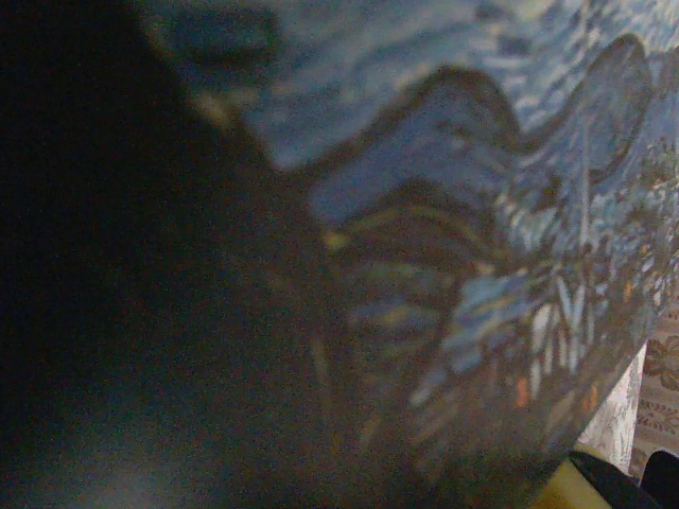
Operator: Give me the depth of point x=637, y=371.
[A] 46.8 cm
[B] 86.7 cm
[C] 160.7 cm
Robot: A
